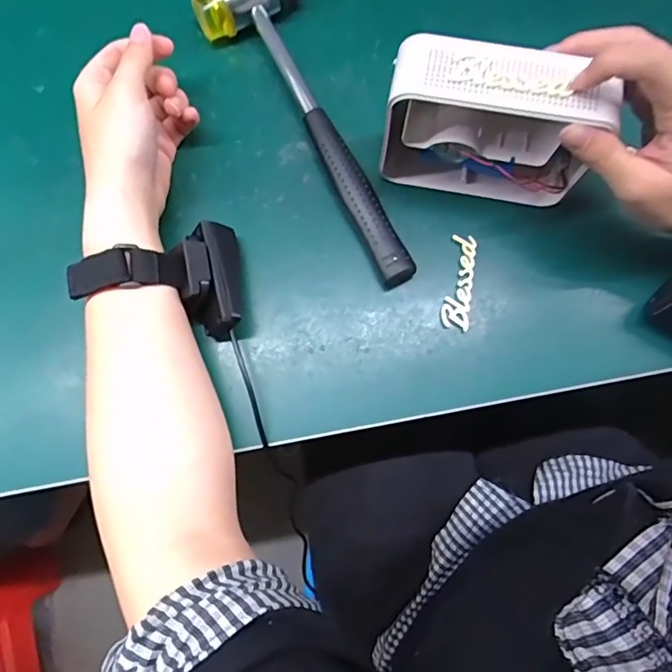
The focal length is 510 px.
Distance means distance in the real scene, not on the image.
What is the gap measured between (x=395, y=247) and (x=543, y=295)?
110 mm

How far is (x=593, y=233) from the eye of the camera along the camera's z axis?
1.176ft

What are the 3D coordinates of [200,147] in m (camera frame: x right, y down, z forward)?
(-0.100, -0.139, 0.372)

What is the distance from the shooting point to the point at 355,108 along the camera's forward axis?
37.5 centimetres

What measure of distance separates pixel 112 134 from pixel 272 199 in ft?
0.359

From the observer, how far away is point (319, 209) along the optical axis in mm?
368

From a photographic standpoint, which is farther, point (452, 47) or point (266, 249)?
point (266, 249)

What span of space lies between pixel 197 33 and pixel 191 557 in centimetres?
36.7

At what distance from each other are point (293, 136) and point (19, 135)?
0.676ft

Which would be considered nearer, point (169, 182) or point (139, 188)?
point (139, 188)

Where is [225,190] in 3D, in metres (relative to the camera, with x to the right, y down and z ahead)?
(-0.080, -0.105, 0.366)

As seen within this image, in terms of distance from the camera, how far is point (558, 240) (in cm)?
36.3

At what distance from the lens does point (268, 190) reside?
365 millimetres

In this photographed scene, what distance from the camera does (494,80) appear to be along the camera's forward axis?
0.269 m

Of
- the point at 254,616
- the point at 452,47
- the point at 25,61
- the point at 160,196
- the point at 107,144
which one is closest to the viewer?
the point at 254,616

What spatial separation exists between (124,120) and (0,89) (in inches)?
6.50

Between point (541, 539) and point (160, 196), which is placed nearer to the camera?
point (160, 196)

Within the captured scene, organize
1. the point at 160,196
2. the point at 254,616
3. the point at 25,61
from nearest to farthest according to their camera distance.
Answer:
the point at 254,616
the point at 160,196
the point at 25,61

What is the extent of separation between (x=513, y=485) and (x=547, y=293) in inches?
7.33

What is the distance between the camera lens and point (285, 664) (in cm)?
19.9

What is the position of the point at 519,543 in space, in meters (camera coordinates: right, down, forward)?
(0.149, 0.170, 0.413)

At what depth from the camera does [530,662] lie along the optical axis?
0.381 m

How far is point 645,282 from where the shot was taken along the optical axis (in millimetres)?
347
